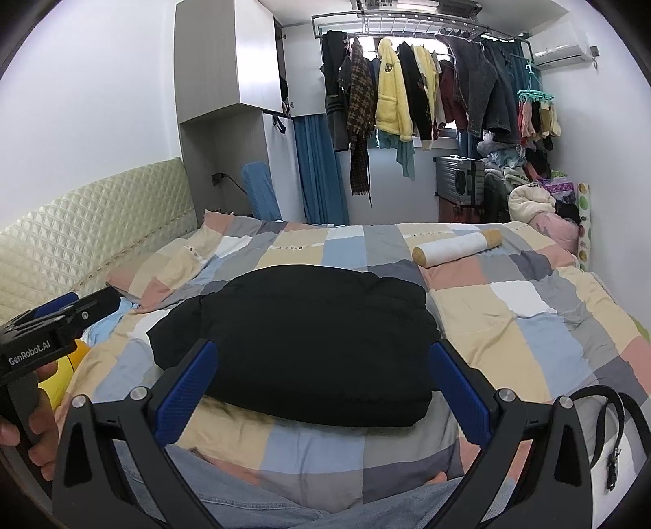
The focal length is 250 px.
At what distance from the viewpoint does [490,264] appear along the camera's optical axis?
27.80 inches

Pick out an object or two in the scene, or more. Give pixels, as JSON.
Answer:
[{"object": "black strap", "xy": [620, 415]}]

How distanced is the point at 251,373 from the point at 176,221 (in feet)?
4.088

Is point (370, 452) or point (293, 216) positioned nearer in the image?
point (370, 452)

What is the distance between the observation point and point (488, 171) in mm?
1645

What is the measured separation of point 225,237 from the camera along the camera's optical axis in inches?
46.33

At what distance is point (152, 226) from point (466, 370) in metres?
1.380

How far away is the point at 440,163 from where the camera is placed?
204.2cm

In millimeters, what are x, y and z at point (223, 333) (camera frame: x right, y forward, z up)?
(-160, 374, -105)

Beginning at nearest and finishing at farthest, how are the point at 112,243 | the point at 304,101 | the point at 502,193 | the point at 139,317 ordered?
the point at 139,317
the point at 112,243
the point at 502,193
the point at 304,101

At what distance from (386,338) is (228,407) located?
0.988 ft

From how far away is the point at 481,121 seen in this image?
3.865ft

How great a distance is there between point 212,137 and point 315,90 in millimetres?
1052

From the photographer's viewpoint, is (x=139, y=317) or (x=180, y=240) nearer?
(x=139, y=317)

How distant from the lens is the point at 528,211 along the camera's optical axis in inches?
52.25

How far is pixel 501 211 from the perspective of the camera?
5.346 feet

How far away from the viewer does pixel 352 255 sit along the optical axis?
2.894 ft

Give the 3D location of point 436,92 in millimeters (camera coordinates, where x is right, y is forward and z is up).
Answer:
(742, 1206, 1141)
